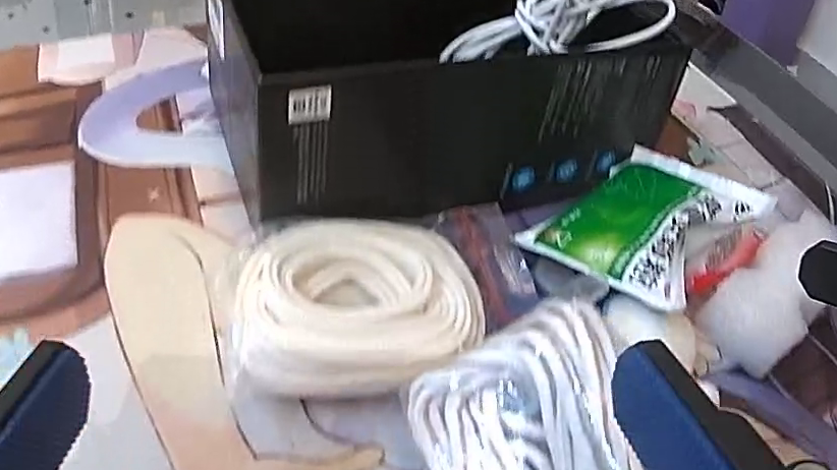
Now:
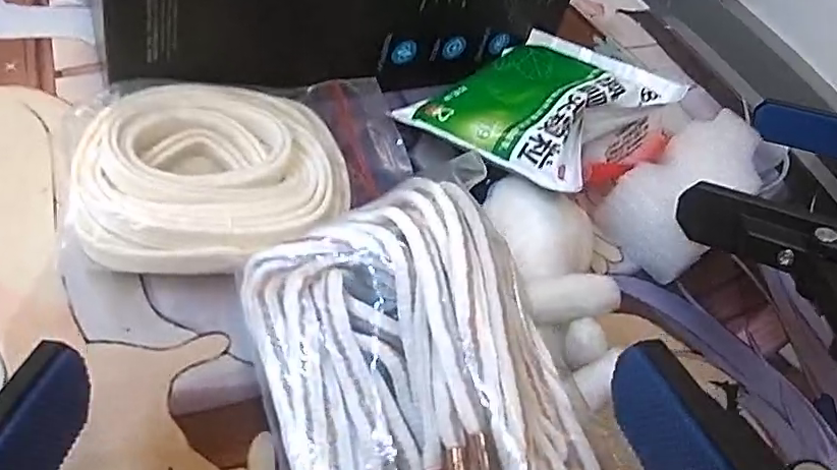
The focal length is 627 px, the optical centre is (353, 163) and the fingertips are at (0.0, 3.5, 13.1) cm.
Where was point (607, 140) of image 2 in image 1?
[706, 252]
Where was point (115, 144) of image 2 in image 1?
[276, 281]
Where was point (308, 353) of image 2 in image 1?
[469, 460]
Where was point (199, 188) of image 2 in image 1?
[354, 320]
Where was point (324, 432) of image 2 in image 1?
out of view
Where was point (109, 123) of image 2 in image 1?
[268, 260]
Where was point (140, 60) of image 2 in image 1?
[290, 200]
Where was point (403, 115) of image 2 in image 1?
[526, 240]
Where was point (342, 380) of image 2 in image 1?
out of view
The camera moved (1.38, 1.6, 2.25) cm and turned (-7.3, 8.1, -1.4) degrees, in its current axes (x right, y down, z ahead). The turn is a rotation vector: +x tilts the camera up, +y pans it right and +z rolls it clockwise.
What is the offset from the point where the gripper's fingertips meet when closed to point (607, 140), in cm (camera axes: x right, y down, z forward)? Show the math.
In image 1: (706, 252)
Lens distortion: too large to triangulate
Depth by eye ~ 20.1 cm
Right of the camera ~ 8.7 cm
Down from the camera ~ -0.8 cm
From the fingertips = (right, down, depth) - fingertips = (8.7, -0.8, 20.1) - (0.0, 3.5, 13.1) = (8.7, -4.3, 7.0) cm
Would the fingertips close on that exact spot? no
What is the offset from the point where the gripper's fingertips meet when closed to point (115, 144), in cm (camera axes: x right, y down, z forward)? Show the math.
In image 1: (276, 281)
Lens distortion: too large to triangulate
Depth by eye ~ 15.5 cm
Right of the camera ~ -6.2 cm
Down from the camera ~ -0.5 cm
From the fingertips = (right, down, depth) - fingertips = (-6.2, -0.5, 15.5) - (0.0, 3.5, 13.1) = (-6.2, -4.0, 2.4) cm
Would the fingertips close on that exact spot? no
